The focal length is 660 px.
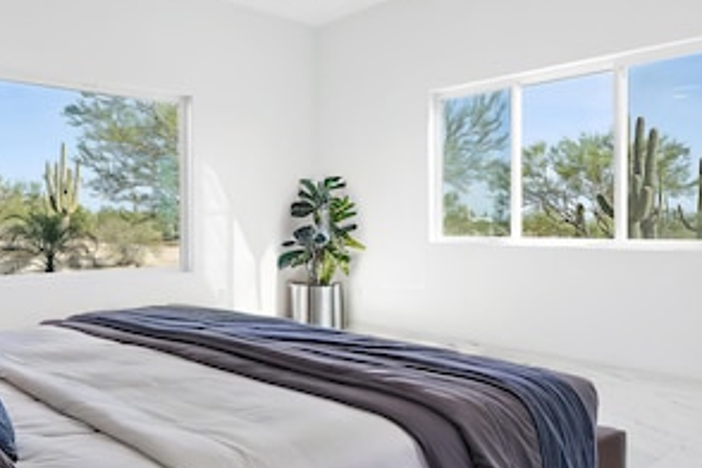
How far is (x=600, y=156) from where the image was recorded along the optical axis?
16.6 feet

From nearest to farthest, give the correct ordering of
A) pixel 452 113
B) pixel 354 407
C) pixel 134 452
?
pixel 134 452 < pixel 354 407 < pixel 452 113

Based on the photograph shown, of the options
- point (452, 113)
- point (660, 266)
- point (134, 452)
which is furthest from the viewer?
point (452, 113)

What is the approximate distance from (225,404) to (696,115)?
3.93m

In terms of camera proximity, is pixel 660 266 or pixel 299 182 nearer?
pixel 660 266

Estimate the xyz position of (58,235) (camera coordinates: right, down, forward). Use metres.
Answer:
(-2.18, 0.01, 4.63)

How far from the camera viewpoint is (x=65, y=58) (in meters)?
4.49

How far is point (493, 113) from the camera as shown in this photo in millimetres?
5580

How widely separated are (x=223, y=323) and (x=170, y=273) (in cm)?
259

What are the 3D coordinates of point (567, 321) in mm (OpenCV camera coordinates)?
(1451, 607, 5014)

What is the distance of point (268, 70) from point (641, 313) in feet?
11.6

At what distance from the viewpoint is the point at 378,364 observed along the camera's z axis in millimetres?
2223

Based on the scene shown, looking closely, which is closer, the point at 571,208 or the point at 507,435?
the point at 507,435

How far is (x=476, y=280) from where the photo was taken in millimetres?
5478

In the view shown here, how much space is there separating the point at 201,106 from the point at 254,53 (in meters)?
0.78

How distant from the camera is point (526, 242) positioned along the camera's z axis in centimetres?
528

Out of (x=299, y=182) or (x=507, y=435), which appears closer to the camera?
(x=507, y=435)

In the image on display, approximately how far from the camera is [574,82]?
16.9 ft

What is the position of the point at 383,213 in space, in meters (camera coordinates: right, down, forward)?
(0.23, -0.18, 6.03)

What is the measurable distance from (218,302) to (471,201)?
226cm

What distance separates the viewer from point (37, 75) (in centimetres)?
439

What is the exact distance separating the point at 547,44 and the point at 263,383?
3.90m

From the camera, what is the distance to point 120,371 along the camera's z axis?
2.04m
